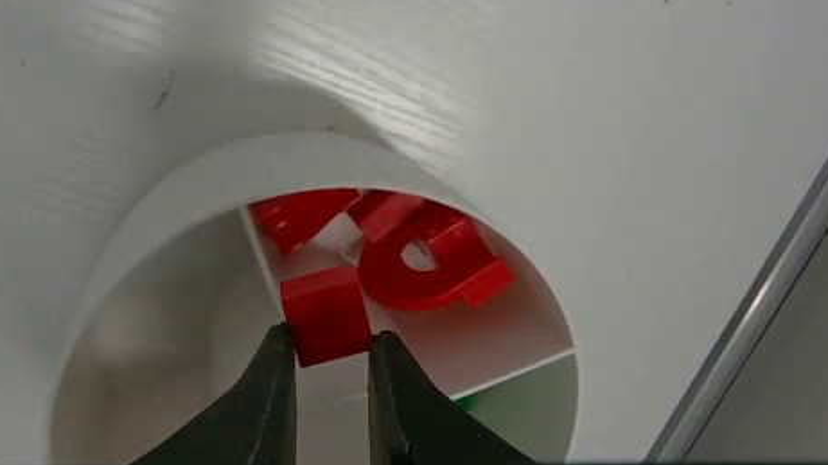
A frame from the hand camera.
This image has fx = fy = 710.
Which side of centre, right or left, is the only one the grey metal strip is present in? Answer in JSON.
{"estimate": "right"}
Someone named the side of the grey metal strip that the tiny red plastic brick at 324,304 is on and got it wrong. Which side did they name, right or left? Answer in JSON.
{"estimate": "right"}
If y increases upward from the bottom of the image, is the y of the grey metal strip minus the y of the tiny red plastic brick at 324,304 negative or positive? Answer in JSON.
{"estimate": "negative"}
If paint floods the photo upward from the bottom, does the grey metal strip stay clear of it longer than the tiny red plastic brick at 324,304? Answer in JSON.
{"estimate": "no"}
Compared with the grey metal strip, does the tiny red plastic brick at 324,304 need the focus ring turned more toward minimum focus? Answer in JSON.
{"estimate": "yes"}
